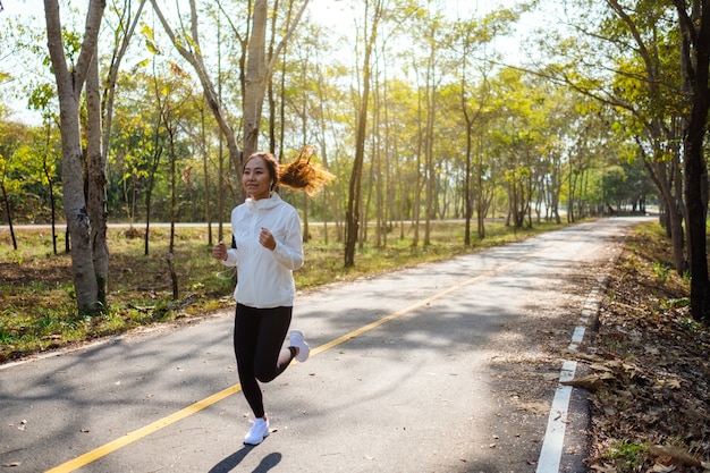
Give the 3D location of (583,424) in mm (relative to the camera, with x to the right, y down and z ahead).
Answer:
(1866, 1537, 4879)

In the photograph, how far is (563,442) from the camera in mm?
4473

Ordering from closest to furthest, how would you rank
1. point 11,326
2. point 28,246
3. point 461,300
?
point 11,326 → point 461,300 → point 28,246

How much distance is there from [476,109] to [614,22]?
19.1 m

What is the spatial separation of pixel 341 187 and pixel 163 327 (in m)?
49.8

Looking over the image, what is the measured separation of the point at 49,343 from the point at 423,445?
5.23 metres

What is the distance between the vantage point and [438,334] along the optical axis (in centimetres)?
838

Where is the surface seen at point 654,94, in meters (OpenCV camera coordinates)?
(5.42, -2.56, 10.80)

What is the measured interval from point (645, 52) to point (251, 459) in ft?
45.8

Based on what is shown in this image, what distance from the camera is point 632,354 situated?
24.9 feet

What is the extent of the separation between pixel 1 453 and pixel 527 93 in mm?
32579

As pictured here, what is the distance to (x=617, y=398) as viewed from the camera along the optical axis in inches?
221

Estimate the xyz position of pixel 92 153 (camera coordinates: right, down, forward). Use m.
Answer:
(-4.88, -1.54, 11.11)

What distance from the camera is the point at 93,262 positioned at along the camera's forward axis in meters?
10.6

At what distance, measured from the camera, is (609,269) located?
1795cm

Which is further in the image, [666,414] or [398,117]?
[398,117]

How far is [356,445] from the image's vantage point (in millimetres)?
4367

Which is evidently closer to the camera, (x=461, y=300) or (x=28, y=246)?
(x=461, y=300)

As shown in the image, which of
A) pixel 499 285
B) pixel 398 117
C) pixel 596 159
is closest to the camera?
pixel 499 285

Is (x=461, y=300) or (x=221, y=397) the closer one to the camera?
(x=221, y=397)

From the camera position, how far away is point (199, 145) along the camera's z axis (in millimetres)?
34625

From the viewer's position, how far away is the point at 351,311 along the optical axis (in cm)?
1017

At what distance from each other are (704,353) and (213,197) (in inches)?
2178
